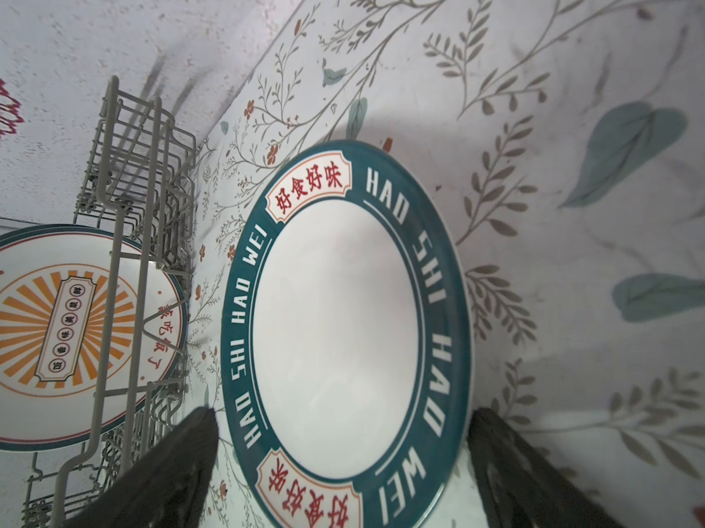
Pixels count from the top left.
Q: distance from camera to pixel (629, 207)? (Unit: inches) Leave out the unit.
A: 3.3
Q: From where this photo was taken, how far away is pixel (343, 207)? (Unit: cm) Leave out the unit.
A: 15.4
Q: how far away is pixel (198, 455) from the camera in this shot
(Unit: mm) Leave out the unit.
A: 83
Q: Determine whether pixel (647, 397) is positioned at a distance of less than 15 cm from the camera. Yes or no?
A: Yes
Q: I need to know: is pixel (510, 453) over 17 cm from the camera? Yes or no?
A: No
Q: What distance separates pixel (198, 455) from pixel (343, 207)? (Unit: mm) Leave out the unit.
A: 113
